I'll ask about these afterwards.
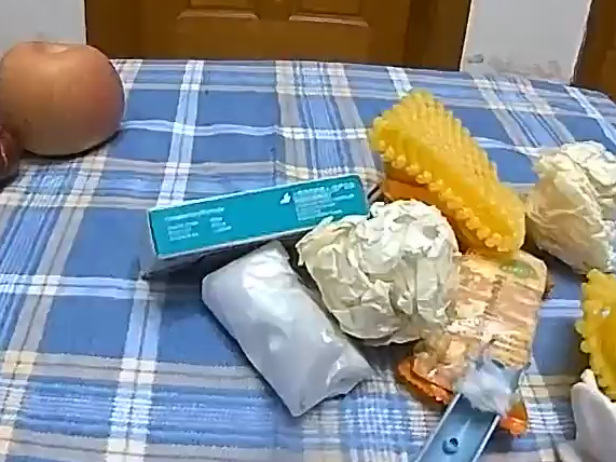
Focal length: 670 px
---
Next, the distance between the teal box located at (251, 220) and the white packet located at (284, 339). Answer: 0.052 m.
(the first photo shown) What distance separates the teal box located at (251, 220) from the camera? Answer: 0.251 m.
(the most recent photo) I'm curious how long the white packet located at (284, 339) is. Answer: 0.065 m.
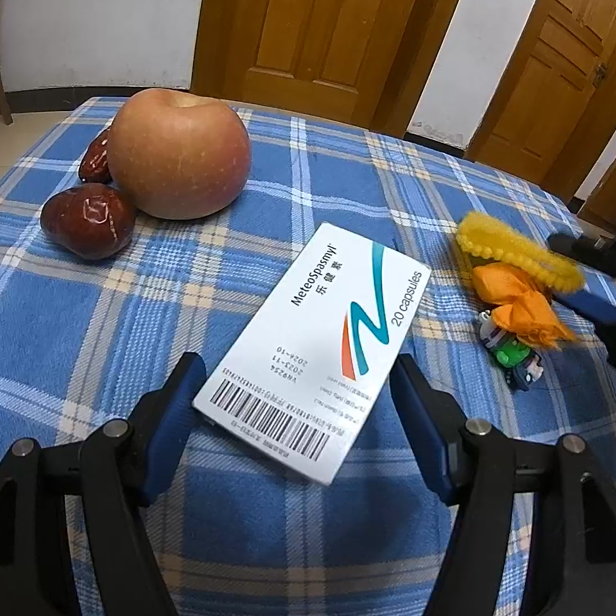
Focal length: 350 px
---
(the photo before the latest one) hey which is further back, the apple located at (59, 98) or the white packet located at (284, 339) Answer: The apple.
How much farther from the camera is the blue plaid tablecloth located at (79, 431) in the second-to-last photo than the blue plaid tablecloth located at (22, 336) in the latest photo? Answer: 0.107 m.
